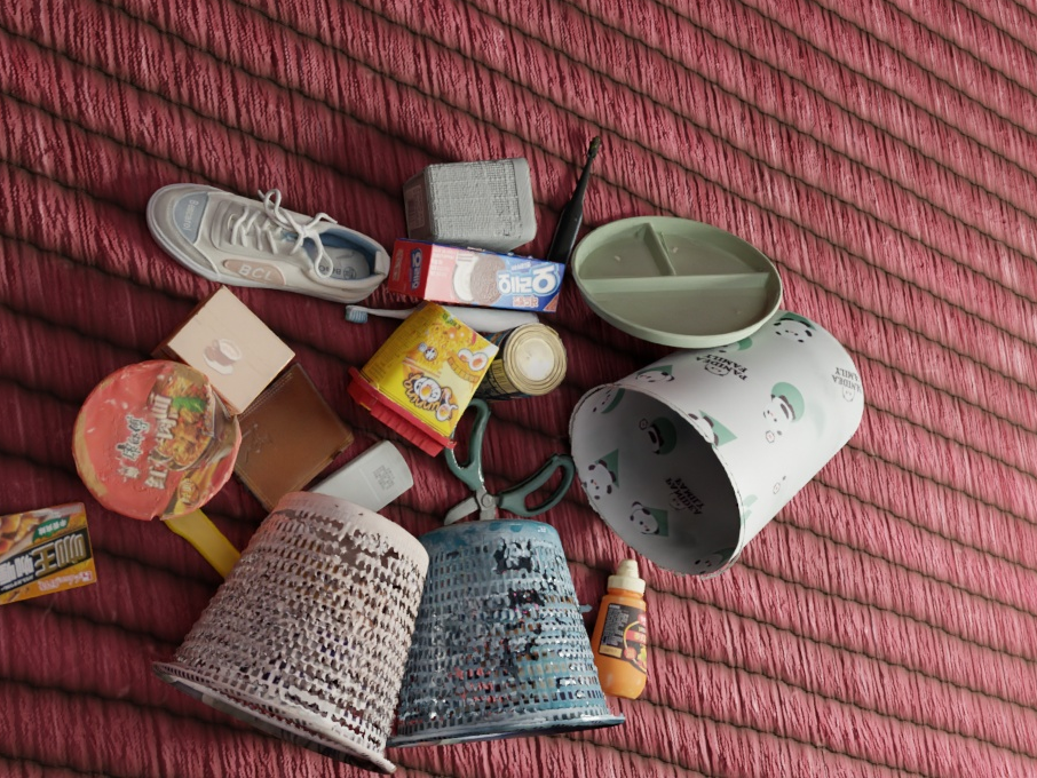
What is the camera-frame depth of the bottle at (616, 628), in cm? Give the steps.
Edge pixels: (623, 559), (623, 698)
Real size across the line of sight ≈ 15.2 cm
Size in the image = 698 − 559 = 139 px
Focal length ≈ 1050 px
Depth = focal length × real size ÷ size in the image = 1050 × 15.2 ÷ 139 = 114.8 cm
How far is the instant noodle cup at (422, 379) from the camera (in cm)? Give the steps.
Edge pixels: (463, 323), (387, 426)
Real size across the line of sight ≈ 12.8 cm
Size in the image = √((463 − 387)² + (426 − 323)²) = 128 px
Depth = focal length × real size ÷ size in the image = 1050 × 12.8 ÷ 128 = 105.0 cm
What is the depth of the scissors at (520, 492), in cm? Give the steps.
Edge pixels: (445, 462), (572, 462)
Real size across the line of sight ≈ 13.6 cm
Size in the image = 572 − 445 = 127 px
Depth = focal length × real size ÷ size in the image = 1050 × 13.6 ÷ 127 = 112.4 cm
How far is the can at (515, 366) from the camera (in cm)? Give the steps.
Edge pixels: (485, 374), (566, 373)
Real size across the line of sight ≈ 8.5 cm
Size in the image = √((566 − 485)² + (374 − 373)²) = 81 px
Depth = focal length × real size ÷ size in the image = 1050 × 8.5 ÷ 81 = 110.2 cm
